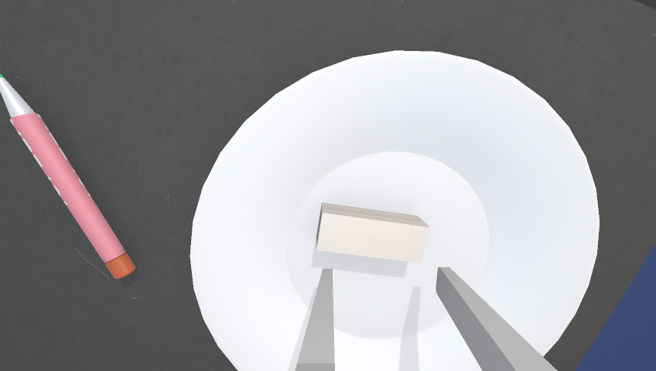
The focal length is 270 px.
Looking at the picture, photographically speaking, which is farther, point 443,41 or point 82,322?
point 82,322

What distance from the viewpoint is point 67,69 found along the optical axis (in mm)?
127

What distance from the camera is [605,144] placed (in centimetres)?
14.5

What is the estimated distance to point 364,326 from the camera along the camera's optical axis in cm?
16.2

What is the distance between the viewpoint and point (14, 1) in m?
0.12

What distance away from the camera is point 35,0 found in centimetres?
12.0

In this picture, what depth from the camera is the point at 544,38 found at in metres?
0.13

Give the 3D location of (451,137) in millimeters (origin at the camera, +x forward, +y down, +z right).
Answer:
(132, -24, 61)

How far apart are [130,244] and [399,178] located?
152 millimetres

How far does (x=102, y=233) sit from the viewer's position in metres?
0.14

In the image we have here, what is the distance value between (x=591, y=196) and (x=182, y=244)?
21.0cm

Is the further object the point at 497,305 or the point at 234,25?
the point at 497,305

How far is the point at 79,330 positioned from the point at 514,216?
0.26m

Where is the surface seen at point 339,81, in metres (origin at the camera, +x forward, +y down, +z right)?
(0.113, -0.044, 0.005)

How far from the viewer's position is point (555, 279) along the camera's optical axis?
0.470 ft

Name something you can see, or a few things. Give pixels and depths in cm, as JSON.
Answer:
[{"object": "block", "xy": [371, 233], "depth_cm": 13.0}, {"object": "pen", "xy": [66, 182], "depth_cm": 13.0}, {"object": "plate", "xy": [403, 159], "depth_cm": 13.9}]

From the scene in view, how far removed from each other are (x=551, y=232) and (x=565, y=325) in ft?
0.17

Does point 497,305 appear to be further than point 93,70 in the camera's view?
Yes
